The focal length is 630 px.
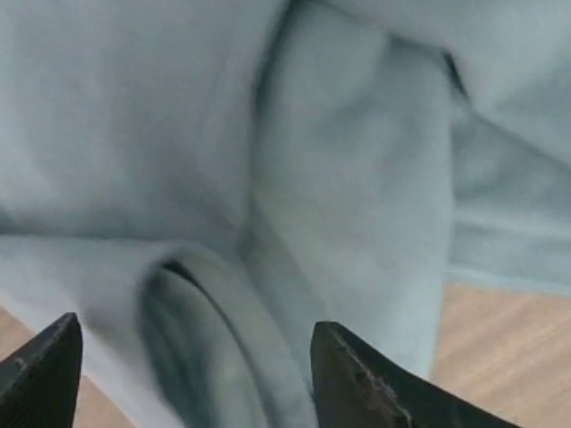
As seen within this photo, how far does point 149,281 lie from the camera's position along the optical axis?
6.38 inches

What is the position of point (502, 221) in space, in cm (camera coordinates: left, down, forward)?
(-5.9, 0.2, 17.8)

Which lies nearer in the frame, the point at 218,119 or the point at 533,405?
the point at 218,119

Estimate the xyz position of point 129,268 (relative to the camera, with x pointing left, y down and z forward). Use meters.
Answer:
(0.040, 0.014, 0.157)

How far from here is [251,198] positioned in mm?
170

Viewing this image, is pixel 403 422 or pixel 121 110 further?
pixel 121 110

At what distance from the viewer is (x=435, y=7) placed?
5.78 inches

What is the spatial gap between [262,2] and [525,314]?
0.118 metres

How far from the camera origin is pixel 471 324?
19.5 centimetres

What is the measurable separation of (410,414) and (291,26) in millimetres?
102

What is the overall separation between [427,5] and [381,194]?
1.82 inches

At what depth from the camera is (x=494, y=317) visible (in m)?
0.193

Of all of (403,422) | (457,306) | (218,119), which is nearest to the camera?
(403,422)

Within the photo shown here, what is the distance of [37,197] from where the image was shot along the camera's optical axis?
172 mm

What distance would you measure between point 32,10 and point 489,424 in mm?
140

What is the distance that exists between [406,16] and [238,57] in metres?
0.040

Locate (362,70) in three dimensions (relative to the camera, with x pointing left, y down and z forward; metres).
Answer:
(-0.018, -0.035, 0.159)

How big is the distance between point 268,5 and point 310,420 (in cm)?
11.4

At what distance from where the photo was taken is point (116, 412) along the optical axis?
228mm

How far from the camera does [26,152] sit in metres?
0.168

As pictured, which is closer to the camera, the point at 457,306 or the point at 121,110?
the point at 121,110

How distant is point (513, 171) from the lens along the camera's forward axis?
0.566 feet

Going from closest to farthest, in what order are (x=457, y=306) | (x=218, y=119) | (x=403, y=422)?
(x=403, y=422) → (x=218, y=119) → (x=457, y=306)
